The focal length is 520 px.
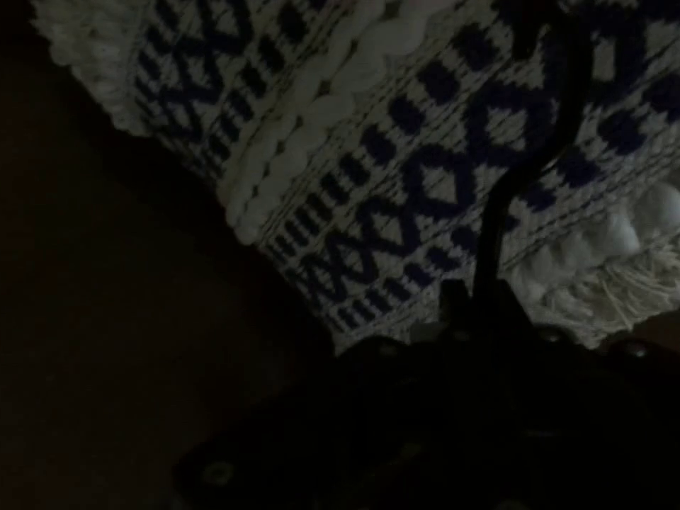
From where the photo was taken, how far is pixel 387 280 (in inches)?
12.01

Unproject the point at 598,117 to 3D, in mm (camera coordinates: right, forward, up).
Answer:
(104, 202, 55)

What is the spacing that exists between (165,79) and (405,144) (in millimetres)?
175

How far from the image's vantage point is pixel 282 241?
0.35 metres

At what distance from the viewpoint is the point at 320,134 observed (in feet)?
0.88

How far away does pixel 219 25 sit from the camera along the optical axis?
28.5 cm

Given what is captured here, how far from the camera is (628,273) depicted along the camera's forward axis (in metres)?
0.24

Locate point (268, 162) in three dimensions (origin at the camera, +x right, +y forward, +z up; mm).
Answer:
(-41, 307, 54)

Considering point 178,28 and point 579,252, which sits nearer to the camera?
point 579,252

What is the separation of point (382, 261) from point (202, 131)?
146 millimetres

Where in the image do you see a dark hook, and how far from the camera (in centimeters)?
(498, 209), 15.1 centimeters

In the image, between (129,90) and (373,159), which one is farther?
(129,90)

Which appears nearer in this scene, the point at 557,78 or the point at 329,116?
the point at 557,78

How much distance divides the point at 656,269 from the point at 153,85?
0.31m

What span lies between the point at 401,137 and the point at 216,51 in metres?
0.12

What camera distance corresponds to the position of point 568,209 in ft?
0.74

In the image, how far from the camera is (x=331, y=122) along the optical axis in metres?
0.26

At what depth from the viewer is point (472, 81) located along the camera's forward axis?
0.713ft
